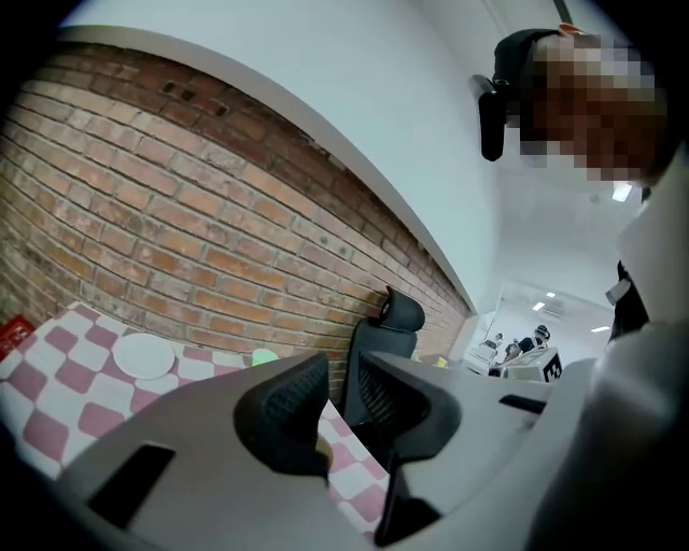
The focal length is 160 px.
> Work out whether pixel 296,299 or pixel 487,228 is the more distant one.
Pixel 487,228.
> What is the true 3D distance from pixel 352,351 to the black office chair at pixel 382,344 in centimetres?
~19.0 cm.
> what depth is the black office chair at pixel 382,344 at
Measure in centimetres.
~66.6 cm.
